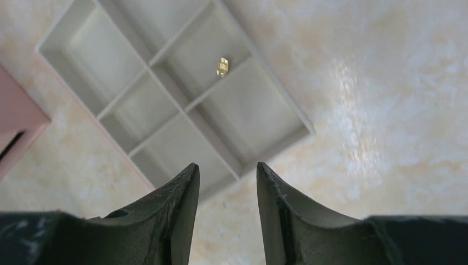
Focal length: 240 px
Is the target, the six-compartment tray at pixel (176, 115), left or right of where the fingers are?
left
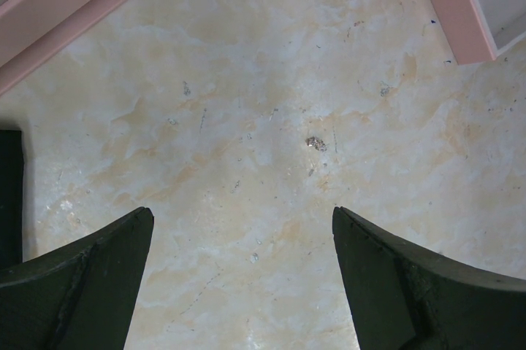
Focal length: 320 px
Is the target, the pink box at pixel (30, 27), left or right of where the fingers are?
left
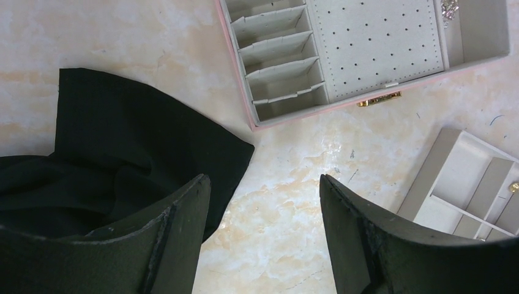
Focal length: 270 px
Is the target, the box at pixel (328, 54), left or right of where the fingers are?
right
